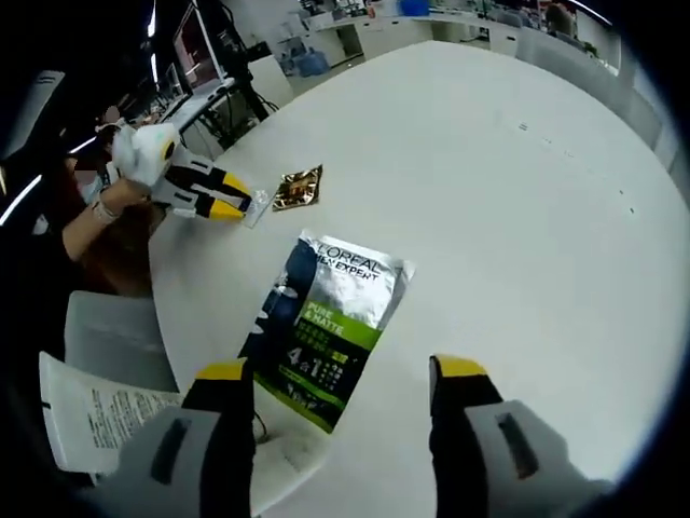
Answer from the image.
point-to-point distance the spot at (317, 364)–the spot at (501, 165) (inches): 11.1
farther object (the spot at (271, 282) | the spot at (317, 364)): spot at (271, 282)
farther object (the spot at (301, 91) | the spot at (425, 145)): spot at (301, 91)
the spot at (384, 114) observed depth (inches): 11.8
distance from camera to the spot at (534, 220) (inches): 6.4
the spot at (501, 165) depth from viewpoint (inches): 7.8
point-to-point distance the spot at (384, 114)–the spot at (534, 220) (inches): 10.3
